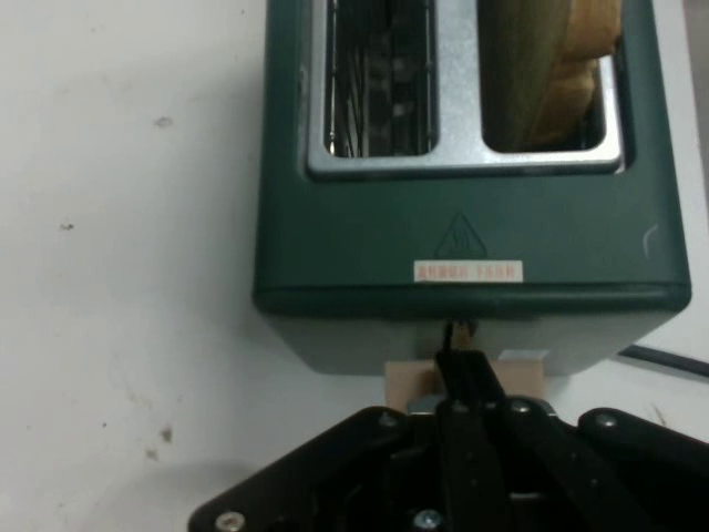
**Question:** dist the toaster at <466, 239> to the surface at <346, 428>?
**Answer:** ~88 mm

**Question:** what is distance between the surface at <222, 102> and the surface at <103, 405>
**Answer:** About 179 mm.

**Question:** Find the distance between the surface at <96, 103> and the camera.
**Answer:** About 395 mm from the camera.

**Question:** How far away from the viewer does the toaster at <466, 239> sit?
**Answer:** About 201 mm from the camera.

